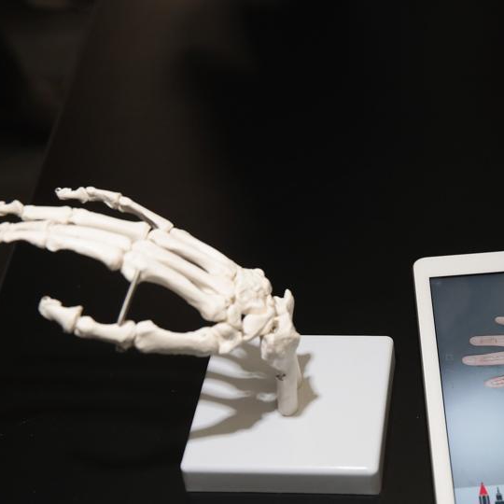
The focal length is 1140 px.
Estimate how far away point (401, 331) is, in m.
0.739
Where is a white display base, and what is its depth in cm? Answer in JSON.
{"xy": [301, 437], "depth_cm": 66.1}
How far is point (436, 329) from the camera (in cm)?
71.5
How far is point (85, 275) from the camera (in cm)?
78.3
